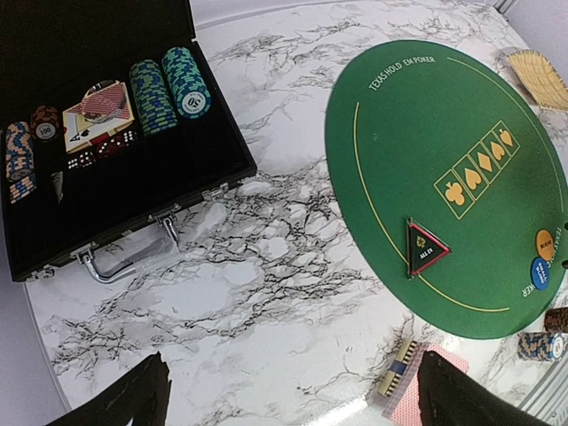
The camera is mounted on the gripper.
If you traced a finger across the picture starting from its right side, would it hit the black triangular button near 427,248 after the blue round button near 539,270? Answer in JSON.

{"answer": "yes"}

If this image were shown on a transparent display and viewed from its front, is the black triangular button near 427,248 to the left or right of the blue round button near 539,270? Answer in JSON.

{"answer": "left"}

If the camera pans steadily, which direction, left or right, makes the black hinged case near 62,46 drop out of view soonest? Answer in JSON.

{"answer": "right"}

